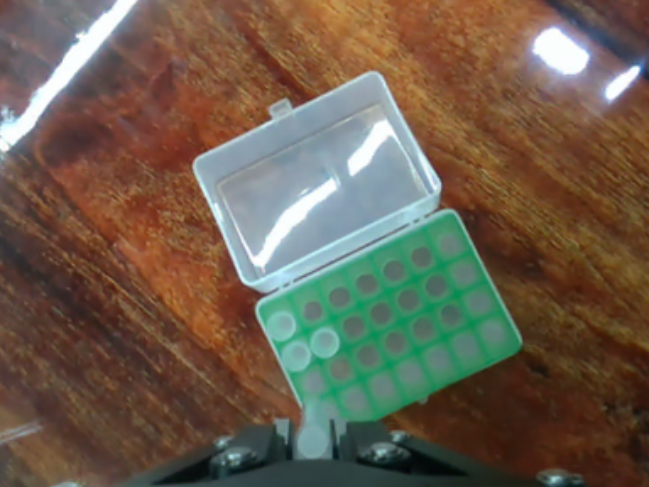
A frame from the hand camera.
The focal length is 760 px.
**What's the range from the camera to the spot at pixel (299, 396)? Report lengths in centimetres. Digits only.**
41.9

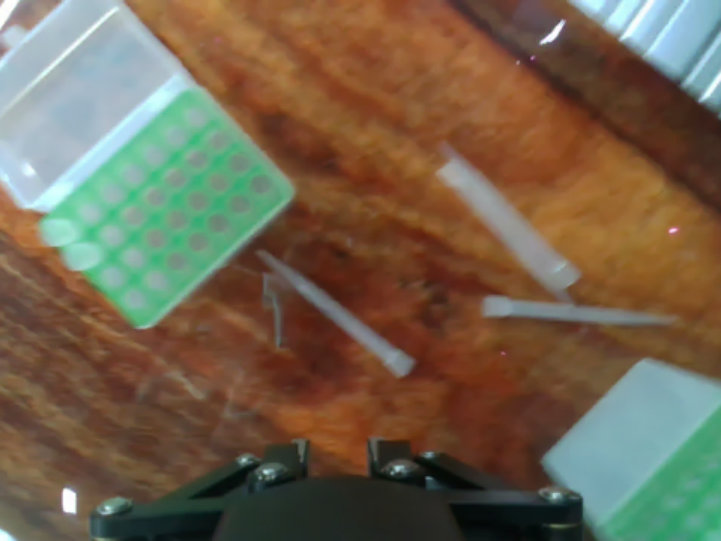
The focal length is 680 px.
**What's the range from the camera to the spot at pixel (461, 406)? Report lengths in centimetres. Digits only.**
54.0

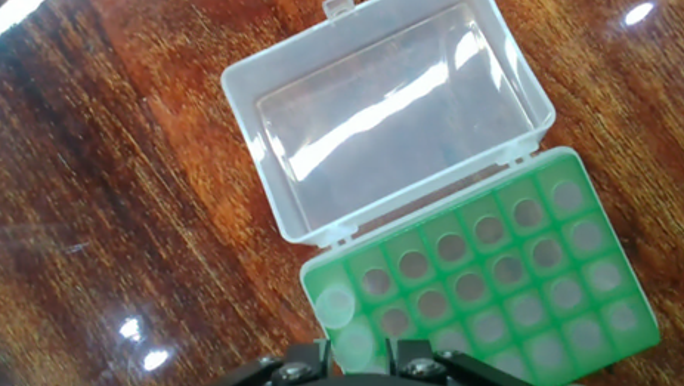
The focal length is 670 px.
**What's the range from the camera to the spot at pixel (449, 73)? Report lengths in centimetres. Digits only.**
38.2

